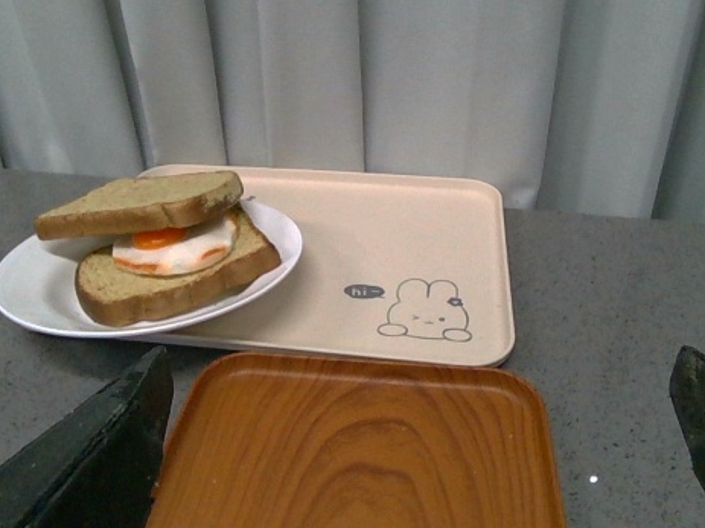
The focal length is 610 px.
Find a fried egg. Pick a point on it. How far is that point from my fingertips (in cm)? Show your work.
Where the fingertips would meet: pixel (408, 362), depth: about 10.0 cm
Fried egg: pixel (171, 250), depth: about 42.0 cm
Ahead = object depth - fingertip depth = 42.0 - 10.0 = 32.0 cm
Right of the fingertips: about -13.9 cm
Down from the fingertips: about -0.6 cm
Straight-line distance = sqrt(ahead^2 + right^2 + down^2) = sqrt(32.0^2 + (-13.9)^2 + (-0.6)^2) = 34.9 cm
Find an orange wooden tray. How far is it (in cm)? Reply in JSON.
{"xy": [314, 469], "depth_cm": 34.2}
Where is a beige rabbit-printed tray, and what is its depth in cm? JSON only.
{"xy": [398, 279], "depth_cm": 49.4}
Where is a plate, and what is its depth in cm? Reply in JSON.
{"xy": [32, 283], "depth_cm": 44.9}
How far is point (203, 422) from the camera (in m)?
0.370
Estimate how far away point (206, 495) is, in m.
0.329
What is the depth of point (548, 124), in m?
0.577
